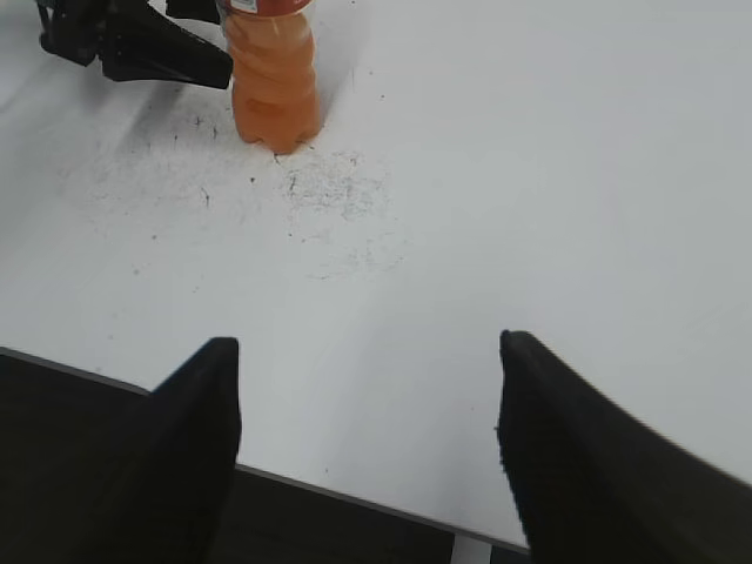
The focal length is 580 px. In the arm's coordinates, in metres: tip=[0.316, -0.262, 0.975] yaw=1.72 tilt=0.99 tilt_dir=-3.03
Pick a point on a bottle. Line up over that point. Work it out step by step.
Bottle: pixel (272, 84)
Going straight down, the gripper lands at: (345, 526)
Gap right in the picture ≈ -0.049 m
Gap up in the picture ≈ 0.235 m
Picture right, in the arm's axes = (cos(yaw), sin(yaw)) = (cos(1.72), sin(1.72)) = (-0.149, 0.989)
Picture up, in the arm's axes = (-sin(yaw), cos(yaw)) = (-0.989, -0.149)
Move = gap right × picture right + gap up × picture up = -0.049 × (-0.149, 0.989) + 0.235 × (-0.989, -0.149) = (-0.225, -0.083) m
Goal = tip + move = (0.316, -0.262) + (-0.225, -0.083) = (0.091, -0.345) m
Length of the move = √((-0.225)² + (-0.083)²) = 0.240 m
Lined up before the move (within 0.02 m)? 0.240 ≥ 0.02, so no
